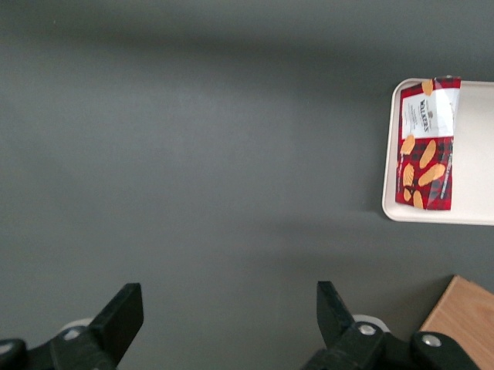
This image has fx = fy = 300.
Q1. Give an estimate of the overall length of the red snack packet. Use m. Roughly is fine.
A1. I make the red snack packet about 0.21 m.

